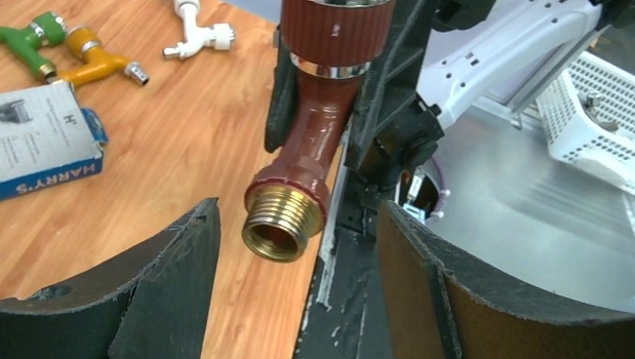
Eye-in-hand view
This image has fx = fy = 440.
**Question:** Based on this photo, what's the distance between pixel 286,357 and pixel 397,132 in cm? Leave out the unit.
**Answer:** 26.0

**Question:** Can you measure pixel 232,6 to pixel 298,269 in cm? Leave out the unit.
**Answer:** 46.9

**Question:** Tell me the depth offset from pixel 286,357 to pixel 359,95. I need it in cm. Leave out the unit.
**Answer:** -27.4

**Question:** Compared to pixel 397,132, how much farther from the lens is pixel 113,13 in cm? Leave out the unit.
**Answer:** 12.4

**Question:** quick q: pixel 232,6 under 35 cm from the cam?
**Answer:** Nope.

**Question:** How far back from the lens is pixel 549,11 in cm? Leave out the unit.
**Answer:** 45.5

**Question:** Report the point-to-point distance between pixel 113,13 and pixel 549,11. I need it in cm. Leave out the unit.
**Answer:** 56.5

